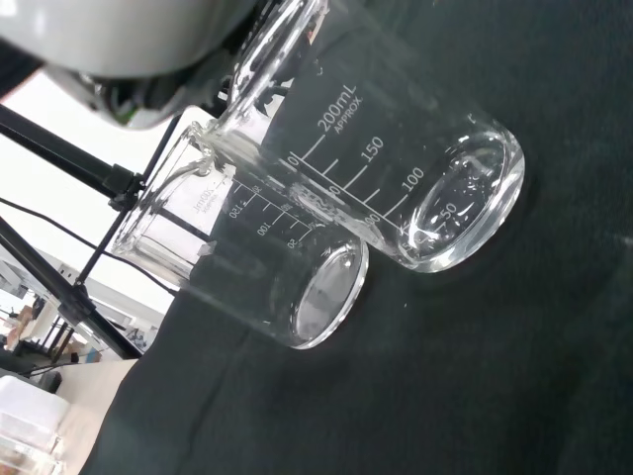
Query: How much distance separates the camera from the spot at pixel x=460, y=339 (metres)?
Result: 0.192 metres
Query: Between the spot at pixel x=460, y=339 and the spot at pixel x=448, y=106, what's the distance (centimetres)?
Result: 7.8 centimetres
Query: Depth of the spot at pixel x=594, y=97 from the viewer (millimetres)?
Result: 202 millimetres
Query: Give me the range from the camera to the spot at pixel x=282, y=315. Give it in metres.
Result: 0.297 metres
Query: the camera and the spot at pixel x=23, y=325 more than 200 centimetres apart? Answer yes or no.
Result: yes
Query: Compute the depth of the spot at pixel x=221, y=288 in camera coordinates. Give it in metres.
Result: 0.280 metres
